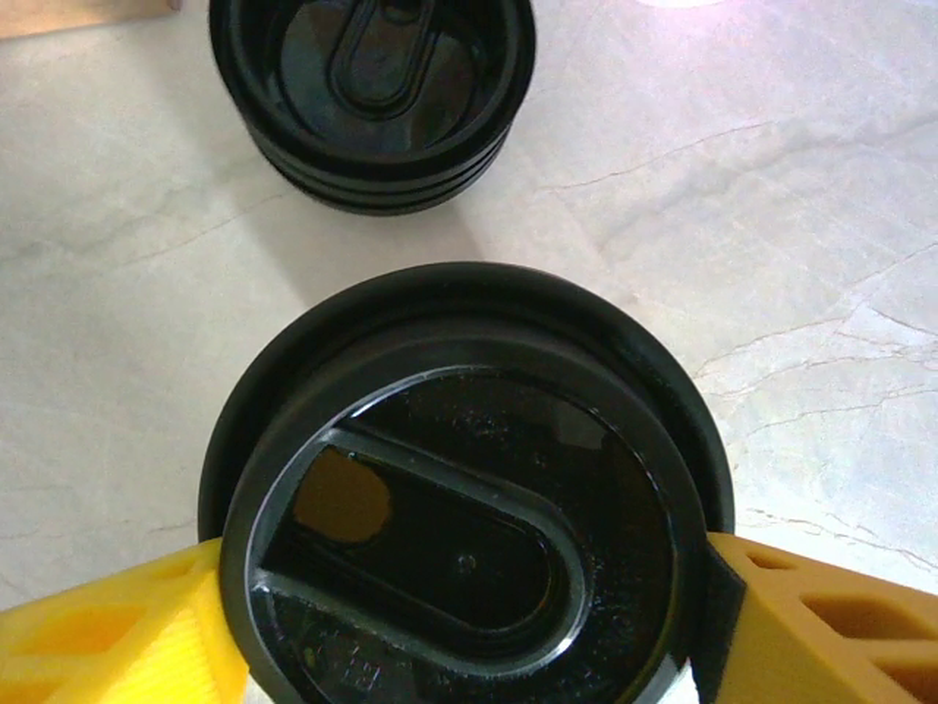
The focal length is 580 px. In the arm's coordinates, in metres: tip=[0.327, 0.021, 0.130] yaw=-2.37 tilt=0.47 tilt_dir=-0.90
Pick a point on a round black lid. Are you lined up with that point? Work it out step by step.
Round black lid: pixel (462, 500)
Where the gripper would land: (471, 571)
Offset right in the picture ≈ -0.002 m
Offset up in the picture ≈ 0.014 m
Picture right, in the arm's axes = (cos(yaw), sin(yaw)) = (cos(-2.37), sin(-2.37)) = (-0.717, -0.697)
Picture up, in the arm's axes = (-sin(yaw), cos(yaw)) = (0.697, -0.717)
Move = offset right × picture right + offset up × picture up = -0.002 × (-0.717, -0.697) + 0.014 × (0.697, -0.717) = (0.011, -0.009) m
New position = tip + move = (0.327, 0.021) + (0.011, -0.009) = (0.338, 0.012) m
Distance to move = √(0.011² + (-0.009)²) = 0.014 m
Lined up (within 0.02 m)? 0.014 < 0.02, so yes
